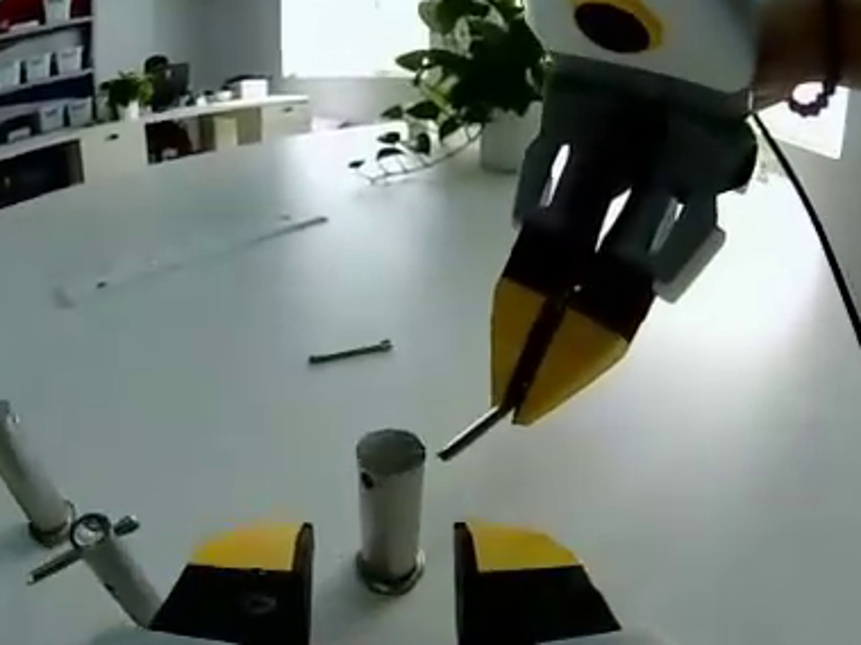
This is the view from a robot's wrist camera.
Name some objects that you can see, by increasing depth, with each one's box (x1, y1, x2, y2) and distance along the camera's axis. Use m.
- metal cylinder: [73, 516, 161, 627]; 0.101 m
- metal cylinder: [357, 429, 427, 595]; 0.129 m
- green potted plant: [105, 70, 152, 120]; 2.630 m
- white storage bin: [66, 98, 93, 127]; 3.869 m

